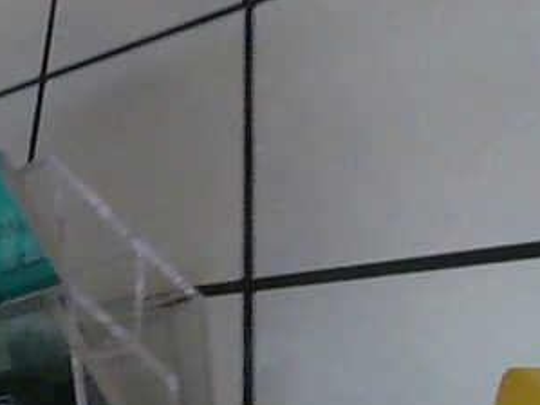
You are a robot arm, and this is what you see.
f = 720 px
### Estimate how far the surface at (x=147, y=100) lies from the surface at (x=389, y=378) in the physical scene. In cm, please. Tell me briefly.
13.0 cm or so.

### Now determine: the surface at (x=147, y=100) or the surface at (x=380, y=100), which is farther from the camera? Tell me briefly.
Farther: the surface at (x=147, y=100)

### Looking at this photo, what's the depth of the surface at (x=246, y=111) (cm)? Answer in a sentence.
I'd estimate 23.2 cm.

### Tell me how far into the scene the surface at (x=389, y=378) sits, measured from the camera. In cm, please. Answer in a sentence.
It's roughly 18.4 cm from the lens.

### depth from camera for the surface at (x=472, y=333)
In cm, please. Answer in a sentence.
The surface at (x=472, y=333) sits about 17.8 cm away.

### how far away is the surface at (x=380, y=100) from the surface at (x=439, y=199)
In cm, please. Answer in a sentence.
It comes to 3.5 cm.

